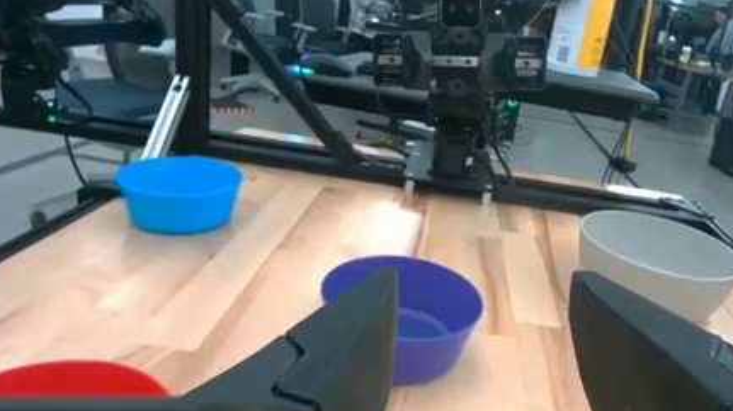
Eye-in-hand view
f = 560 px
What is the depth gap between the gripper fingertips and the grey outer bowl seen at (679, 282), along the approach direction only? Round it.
Looks like 33 cm.
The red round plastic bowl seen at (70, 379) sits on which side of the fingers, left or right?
I'm going with left.
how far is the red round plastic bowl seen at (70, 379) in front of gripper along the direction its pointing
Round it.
14 cm or so.
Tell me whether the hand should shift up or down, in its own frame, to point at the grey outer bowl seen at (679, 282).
It's down.
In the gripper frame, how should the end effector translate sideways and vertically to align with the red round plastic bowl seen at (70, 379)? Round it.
Move 21 cm left and 14 cm down.
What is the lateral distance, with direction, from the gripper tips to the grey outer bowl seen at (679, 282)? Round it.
Maybe 20 cm right.
